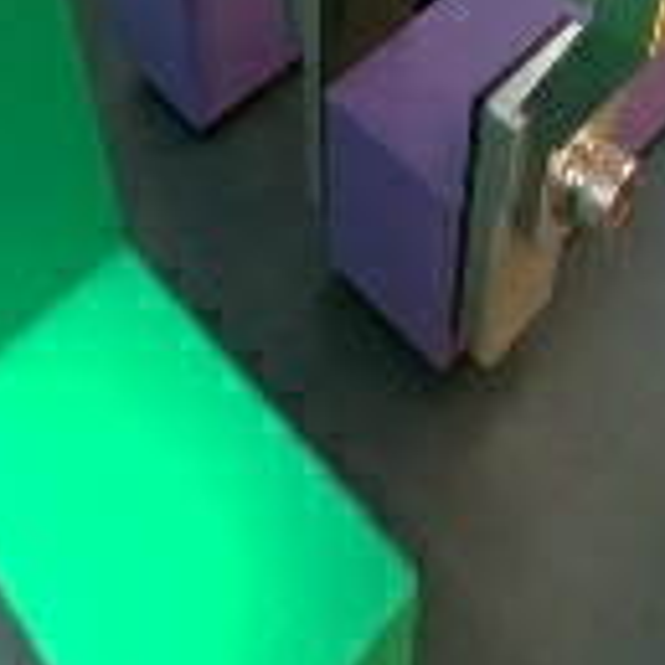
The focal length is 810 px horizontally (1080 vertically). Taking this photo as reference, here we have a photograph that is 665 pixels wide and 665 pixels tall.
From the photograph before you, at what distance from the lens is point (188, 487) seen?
0.09 metres

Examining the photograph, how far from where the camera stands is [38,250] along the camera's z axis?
9.4 cm

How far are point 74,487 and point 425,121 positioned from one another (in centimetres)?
8.9

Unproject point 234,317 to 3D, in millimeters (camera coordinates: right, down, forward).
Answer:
(-19, -2, 157)

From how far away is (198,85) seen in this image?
183 mm

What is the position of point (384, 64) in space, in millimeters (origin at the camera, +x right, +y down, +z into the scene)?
(10, -39, 158)

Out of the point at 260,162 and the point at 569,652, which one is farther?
the point at 260,162

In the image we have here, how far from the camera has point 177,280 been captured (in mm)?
163

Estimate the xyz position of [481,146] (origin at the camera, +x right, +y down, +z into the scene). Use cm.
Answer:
(2.4, -2.2, 12.8)

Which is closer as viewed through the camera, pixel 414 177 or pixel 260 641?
pixel 260 641

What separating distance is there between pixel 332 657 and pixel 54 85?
0.05m

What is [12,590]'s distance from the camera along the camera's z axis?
0.08 m

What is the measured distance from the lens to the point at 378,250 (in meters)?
0.16

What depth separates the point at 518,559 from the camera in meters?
0.13

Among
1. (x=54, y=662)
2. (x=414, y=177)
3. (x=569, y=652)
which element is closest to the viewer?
(x=54, y=662)

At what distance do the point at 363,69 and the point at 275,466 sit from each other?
87 mm

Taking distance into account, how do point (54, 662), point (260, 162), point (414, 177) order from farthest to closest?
point (260, 162), point (414, 177), point (54, 662)

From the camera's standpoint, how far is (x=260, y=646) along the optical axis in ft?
0.25

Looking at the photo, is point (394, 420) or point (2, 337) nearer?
point (2, 337)

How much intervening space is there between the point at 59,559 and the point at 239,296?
0.08m

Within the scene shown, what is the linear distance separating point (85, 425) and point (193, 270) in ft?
0.25

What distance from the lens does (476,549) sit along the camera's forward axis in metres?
0.13

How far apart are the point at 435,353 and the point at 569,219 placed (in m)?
0.03
